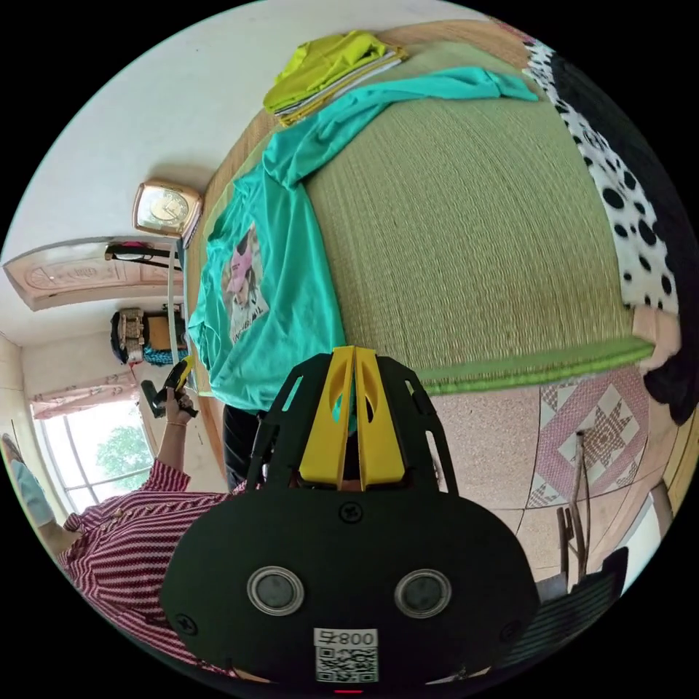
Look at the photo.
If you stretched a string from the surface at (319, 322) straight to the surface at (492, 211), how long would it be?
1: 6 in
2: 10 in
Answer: 2
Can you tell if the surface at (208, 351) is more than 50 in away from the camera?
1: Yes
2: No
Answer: 2
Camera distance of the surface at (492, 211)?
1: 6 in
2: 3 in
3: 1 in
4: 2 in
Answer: 1
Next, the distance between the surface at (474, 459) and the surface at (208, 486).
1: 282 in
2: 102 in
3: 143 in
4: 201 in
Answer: 3
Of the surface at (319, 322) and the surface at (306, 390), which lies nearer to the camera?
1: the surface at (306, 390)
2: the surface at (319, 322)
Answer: 1
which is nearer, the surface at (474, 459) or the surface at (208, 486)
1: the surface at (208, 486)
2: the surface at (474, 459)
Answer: 2
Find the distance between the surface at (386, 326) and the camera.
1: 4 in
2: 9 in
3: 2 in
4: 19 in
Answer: 2
